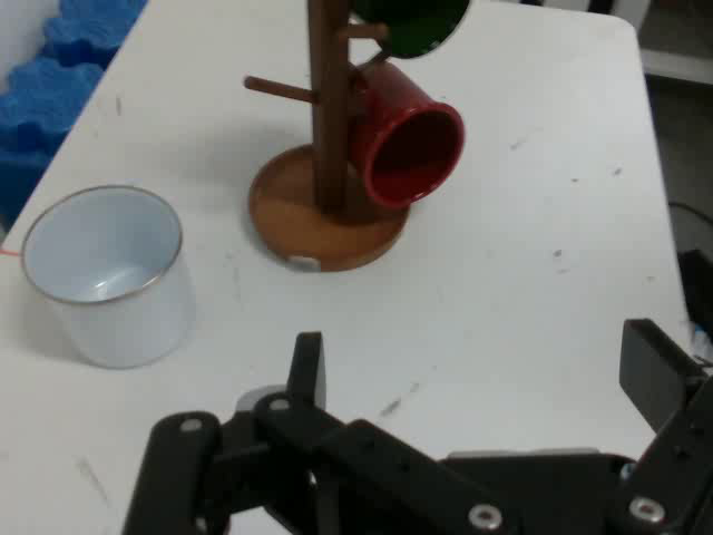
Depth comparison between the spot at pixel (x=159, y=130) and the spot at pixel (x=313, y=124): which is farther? spot at pixel (x=159, y=130)
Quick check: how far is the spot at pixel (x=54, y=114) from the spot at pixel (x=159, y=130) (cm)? 15.0
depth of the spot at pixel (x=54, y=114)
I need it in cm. 74.5
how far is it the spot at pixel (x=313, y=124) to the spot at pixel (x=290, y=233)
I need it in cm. 10.2
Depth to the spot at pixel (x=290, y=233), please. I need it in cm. 59.2
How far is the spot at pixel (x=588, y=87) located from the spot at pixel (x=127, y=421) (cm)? 59.1
